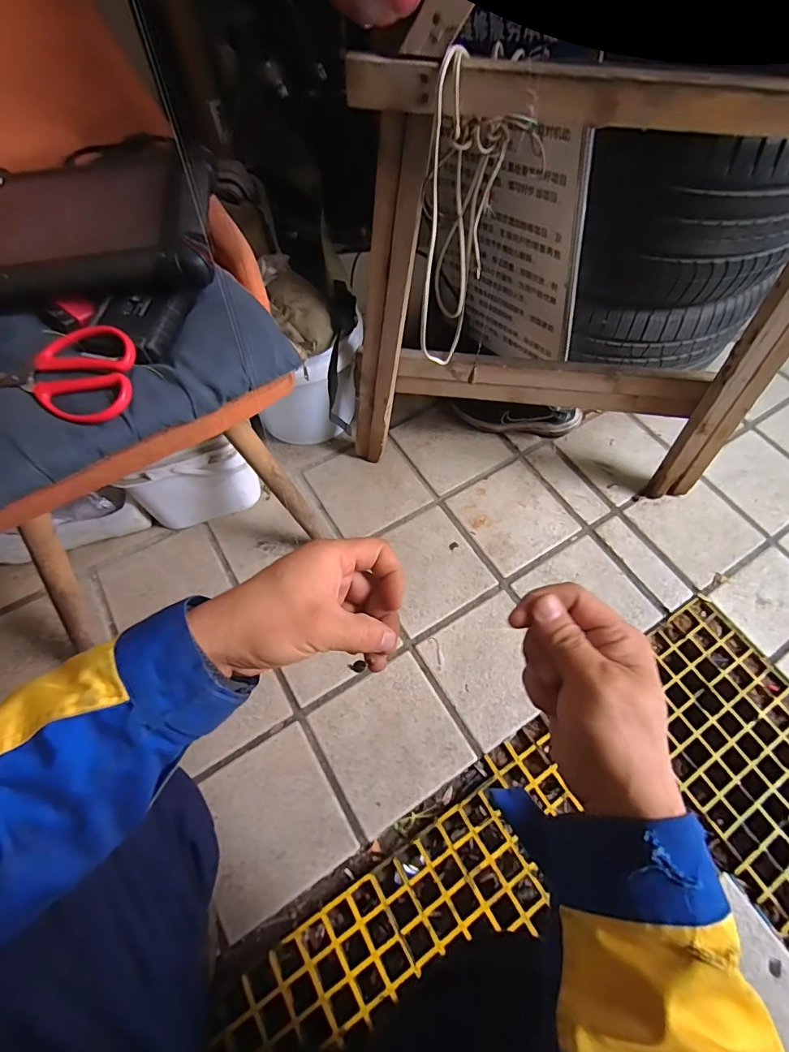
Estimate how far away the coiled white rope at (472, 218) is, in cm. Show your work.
Edge pixels: (464, 47), (433, 364)
Actual size ≈ 44.6 cm
Apparent size = sqrt((464 - 433)^2 + (364 - 47)^2) = 319 px
Focal length ≈ 460 px
Distance = focal length * actual size / apparent size = 460 * 44.6 / 319 = 64.3 cm
